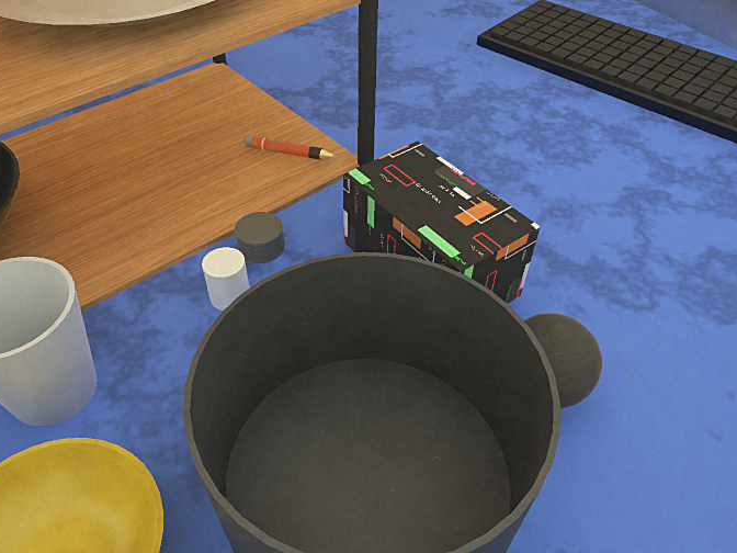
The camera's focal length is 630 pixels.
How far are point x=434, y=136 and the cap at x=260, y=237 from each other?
21.9 cm
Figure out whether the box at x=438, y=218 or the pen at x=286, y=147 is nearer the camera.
It looks like the box is nearer.
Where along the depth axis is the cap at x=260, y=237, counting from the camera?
It's roughly 46.5 cm from the lens.
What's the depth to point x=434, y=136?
The camera is 59.5 cm from point x=434, y=136.
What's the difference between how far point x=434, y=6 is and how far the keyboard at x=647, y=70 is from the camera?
Estimated 14.6 cm.
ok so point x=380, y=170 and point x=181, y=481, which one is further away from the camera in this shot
That's point x=380, y=170.
